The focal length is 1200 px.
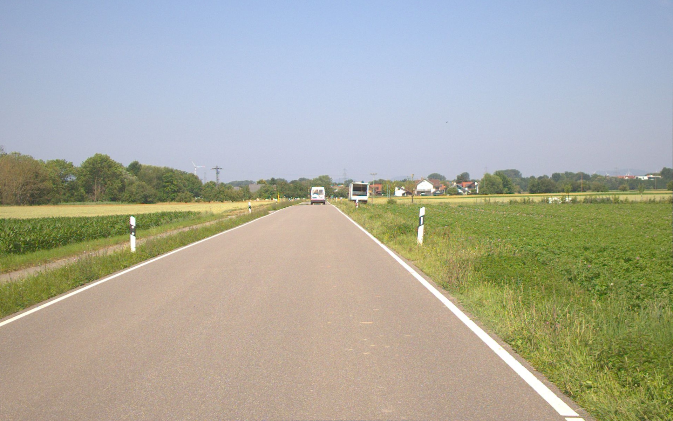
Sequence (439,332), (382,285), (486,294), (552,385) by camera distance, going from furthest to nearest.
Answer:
1. (382,285)
2. (486,294)
3. (439,332)
4. (552,385)

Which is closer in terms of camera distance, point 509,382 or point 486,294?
point 509,382

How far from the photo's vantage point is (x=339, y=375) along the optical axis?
9.75 meters

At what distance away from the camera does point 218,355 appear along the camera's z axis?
10.9 meters

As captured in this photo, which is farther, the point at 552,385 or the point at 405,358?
the point at 405,358

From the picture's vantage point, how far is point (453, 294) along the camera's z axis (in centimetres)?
1686

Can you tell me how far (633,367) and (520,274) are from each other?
817cm

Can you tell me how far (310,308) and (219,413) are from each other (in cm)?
670

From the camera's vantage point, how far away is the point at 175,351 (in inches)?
448

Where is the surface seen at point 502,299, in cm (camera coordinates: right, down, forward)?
(208, 114, 1486)

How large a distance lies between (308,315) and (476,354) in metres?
3.55

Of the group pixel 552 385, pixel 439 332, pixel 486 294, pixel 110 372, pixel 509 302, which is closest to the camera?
pixel 552 385

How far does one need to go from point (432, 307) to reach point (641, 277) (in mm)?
5362

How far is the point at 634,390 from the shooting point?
8522 mm

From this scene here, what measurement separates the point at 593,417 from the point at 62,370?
4746mm

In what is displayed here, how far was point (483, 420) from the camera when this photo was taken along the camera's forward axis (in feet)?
26.2

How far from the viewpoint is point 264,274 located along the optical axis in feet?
67.8

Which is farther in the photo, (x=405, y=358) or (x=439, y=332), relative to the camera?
(x=439, y=332)

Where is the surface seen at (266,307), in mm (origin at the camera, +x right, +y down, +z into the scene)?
(-850, 1263, 15092)

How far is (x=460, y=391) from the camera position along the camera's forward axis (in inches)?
358

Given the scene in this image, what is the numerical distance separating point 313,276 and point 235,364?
9.93 meters

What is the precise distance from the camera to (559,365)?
1003 cm

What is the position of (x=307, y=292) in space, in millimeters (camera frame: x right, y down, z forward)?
(-383, 1225, 17159)
